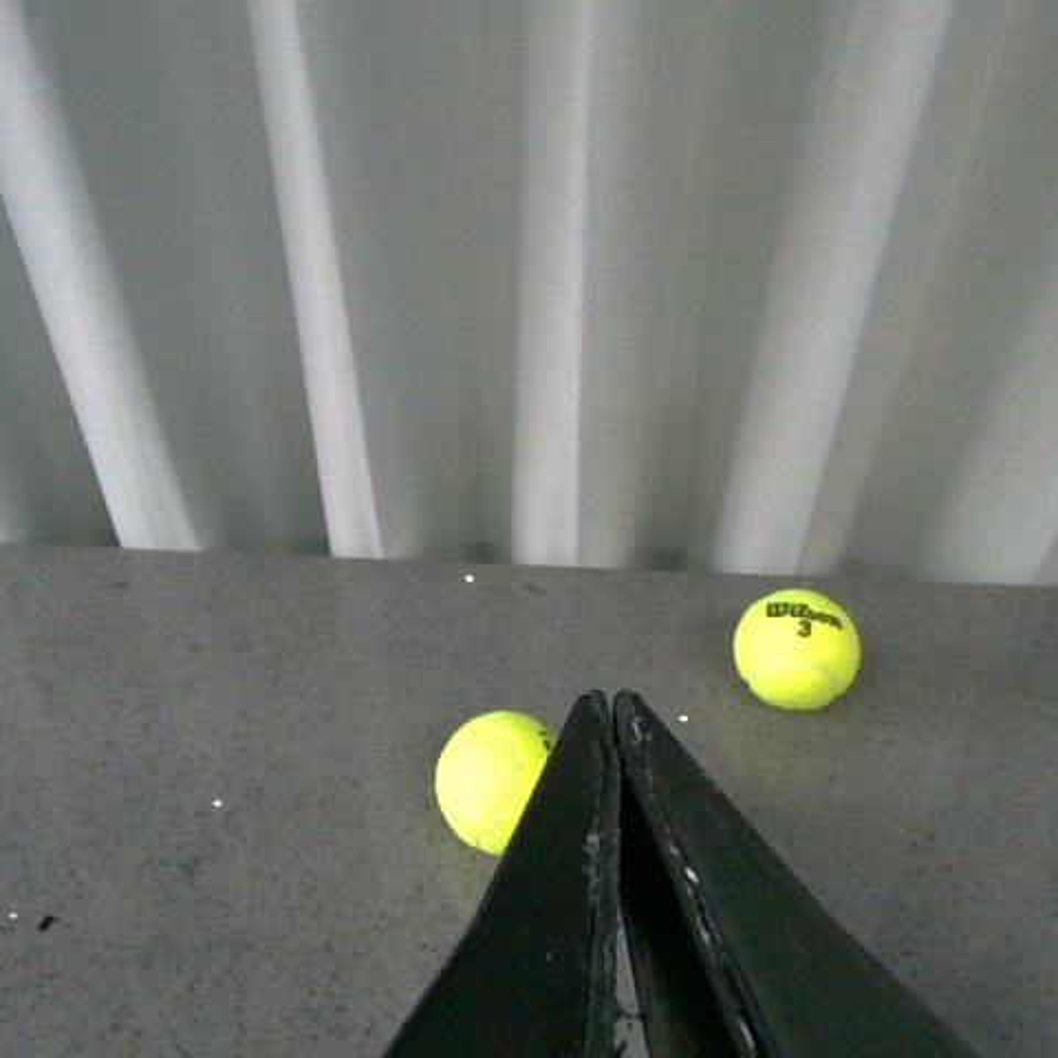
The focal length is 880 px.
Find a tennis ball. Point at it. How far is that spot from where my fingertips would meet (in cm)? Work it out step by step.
Where the fingertips would meet: at (587, 727), depth ≈ 10.2 cm
Tennis ball: at (494, 759), depth ≈ 40.7 cm
Ahead = object depth - fingertip depth = 40.7 - 10.2 = 30.5 cm
Right of the fingertips ≈ -1.6 cm
Down from the fingertips ≈ 7.9 cm
Total distance = √(ahead² + right² + down²) = √(30.5² + (-1.6)² + 7.9²) = 31.5 cm
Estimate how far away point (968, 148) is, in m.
0.46
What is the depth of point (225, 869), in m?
0.42
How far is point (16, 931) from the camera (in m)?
0.39
